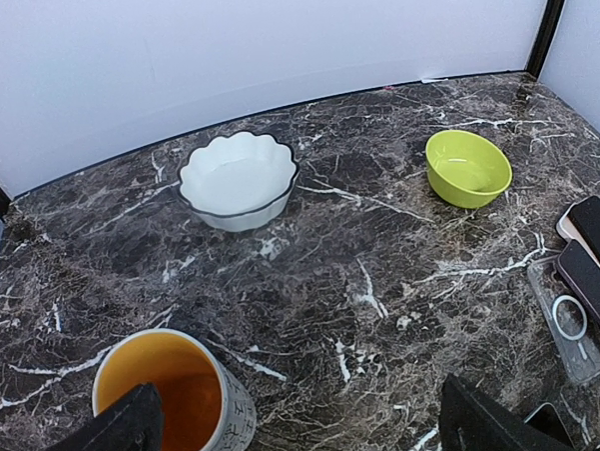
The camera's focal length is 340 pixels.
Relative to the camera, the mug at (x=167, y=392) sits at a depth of 24.7cm.
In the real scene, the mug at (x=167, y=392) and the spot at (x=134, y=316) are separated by 10.8cm, point to point.
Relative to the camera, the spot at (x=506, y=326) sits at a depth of 30.0cm.
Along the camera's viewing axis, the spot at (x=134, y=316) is 32.3cm out.
